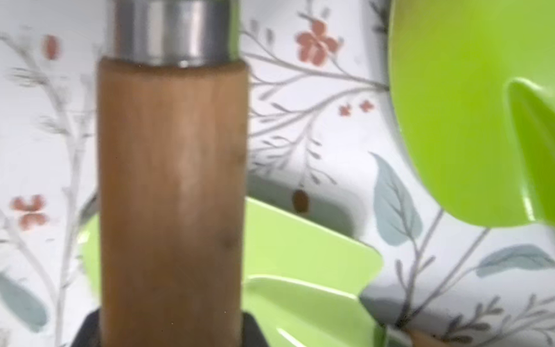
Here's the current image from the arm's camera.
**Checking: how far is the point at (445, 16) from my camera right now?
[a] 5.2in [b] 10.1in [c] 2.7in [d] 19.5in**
a

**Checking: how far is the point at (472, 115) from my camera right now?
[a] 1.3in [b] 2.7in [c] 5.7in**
c

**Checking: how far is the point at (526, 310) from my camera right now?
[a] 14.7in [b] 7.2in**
b

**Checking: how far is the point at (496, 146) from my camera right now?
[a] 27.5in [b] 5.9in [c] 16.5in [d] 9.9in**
b

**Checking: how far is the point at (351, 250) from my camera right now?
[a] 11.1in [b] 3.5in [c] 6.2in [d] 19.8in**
c

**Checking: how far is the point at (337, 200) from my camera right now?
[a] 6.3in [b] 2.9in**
a

